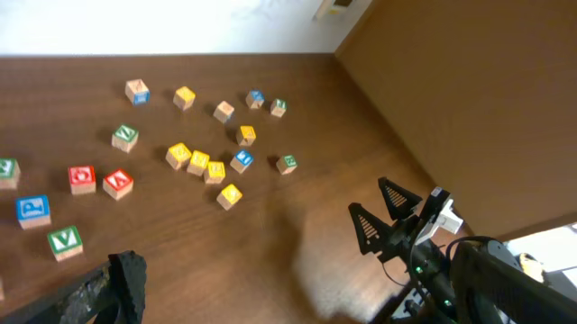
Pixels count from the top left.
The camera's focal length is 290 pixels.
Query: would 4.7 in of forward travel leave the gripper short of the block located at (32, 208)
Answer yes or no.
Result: Yes.
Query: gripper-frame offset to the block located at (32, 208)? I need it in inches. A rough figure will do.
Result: 13 in left, 6 in down and 9 in forward.
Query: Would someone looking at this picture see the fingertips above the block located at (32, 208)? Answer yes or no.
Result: No.
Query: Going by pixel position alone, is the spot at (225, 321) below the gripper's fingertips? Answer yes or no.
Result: Yes.
